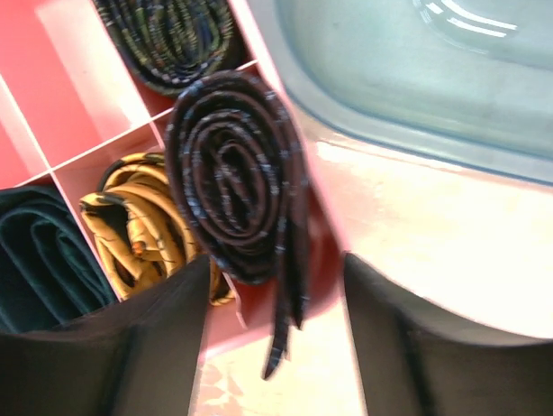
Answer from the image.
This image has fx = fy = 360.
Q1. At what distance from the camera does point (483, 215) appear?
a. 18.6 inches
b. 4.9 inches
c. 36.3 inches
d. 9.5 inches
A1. d. 9.5 inches

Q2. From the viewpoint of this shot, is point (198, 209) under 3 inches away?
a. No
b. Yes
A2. a. No

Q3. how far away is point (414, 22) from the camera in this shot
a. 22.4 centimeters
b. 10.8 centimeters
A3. a. 22.4 centimeters

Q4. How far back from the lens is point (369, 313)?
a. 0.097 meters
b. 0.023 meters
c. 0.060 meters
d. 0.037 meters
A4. a. 0.097 meters

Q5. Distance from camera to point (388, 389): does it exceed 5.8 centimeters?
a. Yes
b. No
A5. a. Yes

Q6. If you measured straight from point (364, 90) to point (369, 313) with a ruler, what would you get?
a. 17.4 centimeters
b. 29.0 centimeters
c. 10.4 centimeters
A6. a. 17.4 centimeters

